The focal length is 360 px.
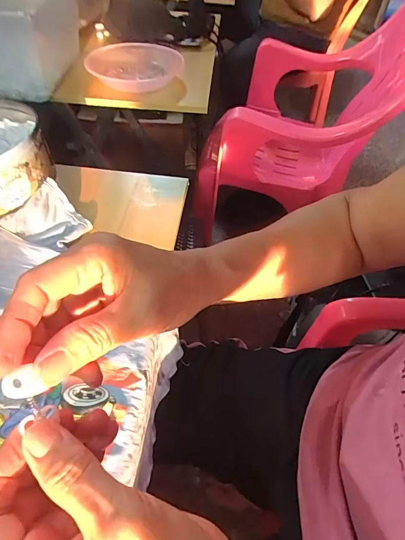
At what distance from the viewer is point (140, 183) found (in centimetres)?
51.8

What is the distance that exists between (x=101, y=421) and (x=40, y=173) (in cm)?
38.6

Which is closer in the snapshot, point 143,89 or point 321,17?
point 143,89

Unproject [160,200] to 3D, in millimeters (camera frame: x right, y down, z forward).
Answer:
(-60, -100, 512)

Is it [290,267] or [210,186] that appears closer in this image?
[290,267]

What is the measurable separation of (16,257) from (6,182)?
9.7cm

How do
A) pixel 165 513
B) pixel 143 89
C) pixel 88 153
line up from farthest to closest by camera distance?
pixel 88 153 → pixel 143 89 → pixel 165 513

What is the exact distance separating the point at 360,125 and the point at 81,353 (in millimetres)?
705

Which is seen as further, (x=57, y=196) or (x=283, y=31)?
(x=283, y=31)

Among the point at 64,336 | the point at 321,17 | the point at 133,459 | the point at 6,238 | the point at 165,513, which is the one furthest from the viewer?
the point at 321,17

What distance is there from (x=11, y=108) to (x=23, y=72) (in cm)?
16.3

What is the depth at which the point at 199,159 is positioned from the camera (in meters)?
1.304

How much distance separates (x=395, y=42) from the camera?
0.849m

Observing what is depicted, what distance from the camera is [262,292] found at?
32.0 centimetres

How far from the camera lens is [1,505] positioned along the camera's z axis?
0.158m

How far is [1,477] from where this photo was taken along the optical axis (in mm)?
162

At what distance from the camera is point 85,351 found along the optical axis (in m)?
0.185

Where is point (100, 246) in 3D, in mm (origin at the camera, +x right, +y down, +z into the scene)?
(-57, -13, 199)

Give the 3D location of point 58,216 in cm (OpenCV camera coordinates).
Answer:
(-18.5, -6.9, 45.8)

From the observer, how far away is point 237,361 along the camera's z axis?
1.605ft

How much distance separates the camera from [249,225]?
1.193 m

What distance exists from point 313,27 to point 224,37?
1.521ft

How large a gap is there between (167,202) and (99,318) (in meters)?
0.347
